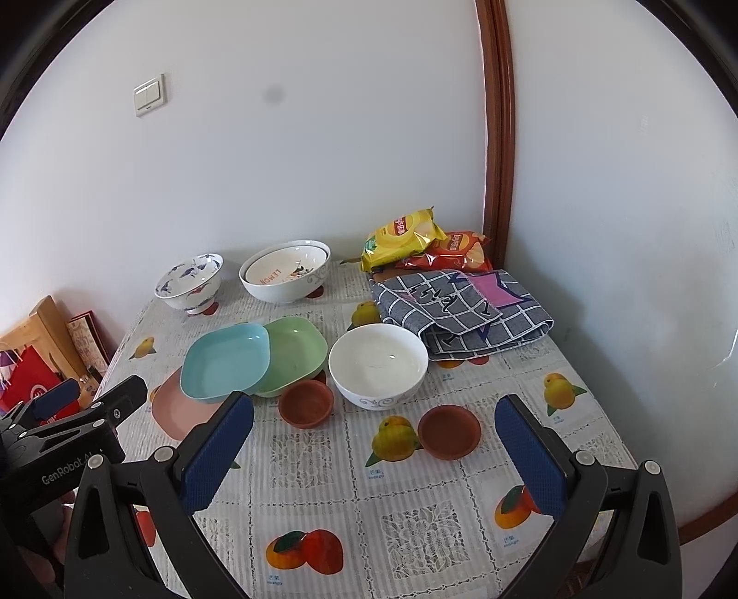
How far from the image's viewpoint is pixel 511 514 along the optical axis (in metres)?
0.22

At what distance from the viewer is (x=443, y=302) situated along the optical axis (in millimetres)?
470

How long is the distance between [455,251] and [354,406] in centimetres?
36.6

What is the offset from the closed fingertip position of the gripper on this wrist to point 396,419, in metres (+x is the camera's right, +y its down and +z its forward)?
(0.026, 0.096, 0.211)

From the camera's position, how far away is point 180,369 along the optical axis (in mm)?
382

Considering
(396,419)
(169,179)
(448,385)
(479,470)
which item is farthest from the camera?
(169,179)

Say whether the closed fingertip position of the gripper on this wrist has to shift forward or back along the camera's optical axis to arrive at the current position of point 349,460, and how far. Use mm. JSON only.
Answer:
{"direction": "forward", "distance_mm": 171}

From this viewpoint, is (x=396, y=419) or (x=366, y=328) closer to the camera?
(x=396, y=419)

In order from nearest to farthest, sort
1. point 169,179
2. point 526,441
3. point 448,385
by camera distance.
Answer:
1. point 526,441
2. point 448,385
3. point 169,179

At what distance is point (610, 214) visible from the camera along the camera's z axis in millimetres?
345

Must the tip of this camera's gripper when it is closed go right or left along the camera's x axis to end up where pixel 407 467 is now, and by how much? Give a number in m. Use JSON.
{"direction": "right", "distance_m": 0.035}

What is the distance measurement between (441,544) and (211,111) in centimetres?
83.7

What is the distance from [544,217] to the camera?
52.5 cm

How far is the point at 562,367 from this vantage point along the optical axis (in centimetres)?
37.4

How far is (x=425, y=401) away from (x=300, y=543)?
0.24 m

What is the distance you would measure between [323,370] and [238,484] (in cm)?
20.6

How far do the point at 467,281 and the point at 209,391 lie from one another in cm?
45.7

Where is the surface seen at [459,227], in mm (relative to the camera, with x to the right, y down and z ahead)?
(226, -236, 718)

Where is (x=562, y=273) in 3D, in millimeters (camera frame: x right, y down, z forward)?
(401, -90, 511)

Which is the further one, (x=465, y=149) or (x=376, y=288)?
(x=465, y=149)

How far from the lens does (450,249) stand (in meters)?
0.56

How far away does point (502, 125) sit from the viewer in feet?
1.71

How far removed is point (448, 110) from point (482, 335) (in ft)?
1.73

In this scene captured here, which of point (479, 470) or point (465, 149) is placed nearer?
point (479, 470)

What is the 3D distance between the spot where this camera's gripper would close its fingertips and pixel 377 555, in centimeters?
21.9

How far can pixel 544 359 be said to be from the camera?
0.39 meters

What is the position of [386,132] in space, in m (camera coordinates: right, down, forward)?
(0.025, -0.413, 0.549)
